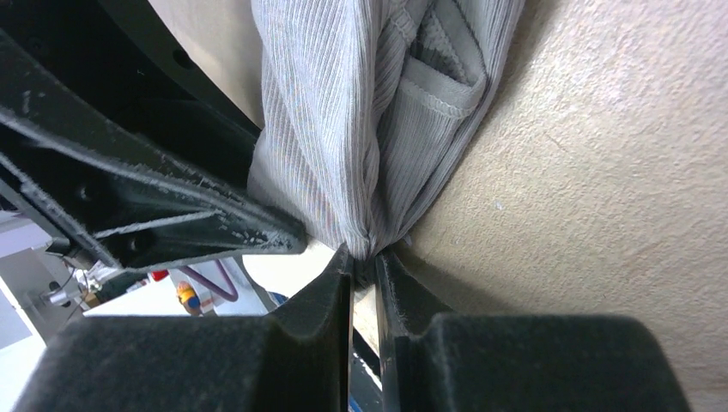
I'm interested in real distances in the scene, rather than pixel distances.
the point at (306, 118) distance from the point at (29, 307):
127.9 centimetres
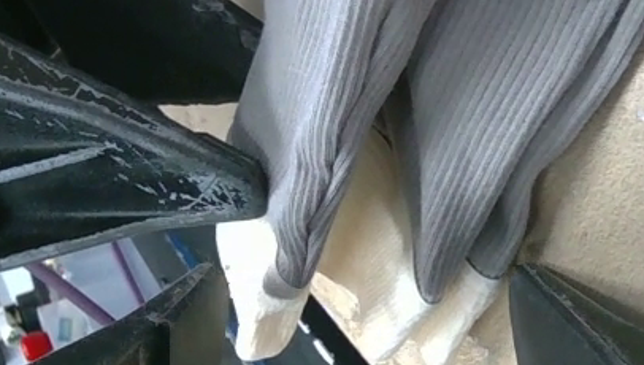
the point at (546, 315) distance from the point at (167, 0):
12.0 centimetres
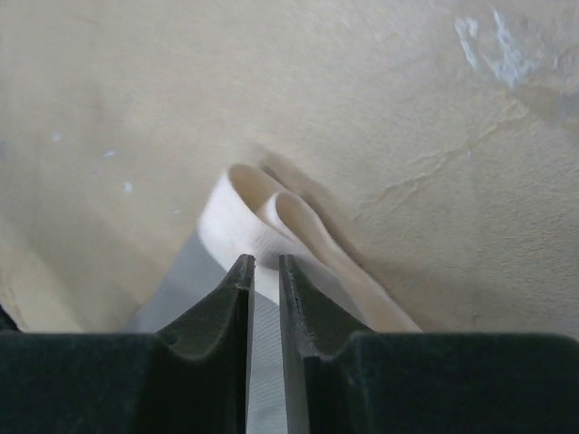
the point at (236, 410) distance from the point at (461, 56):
11.0 centimetres
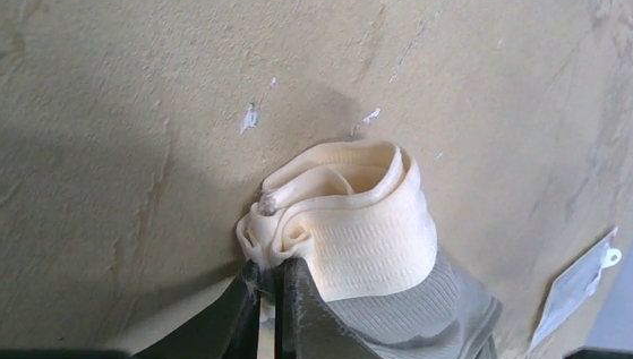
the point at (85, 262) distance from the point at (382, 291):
9.0 centimetres
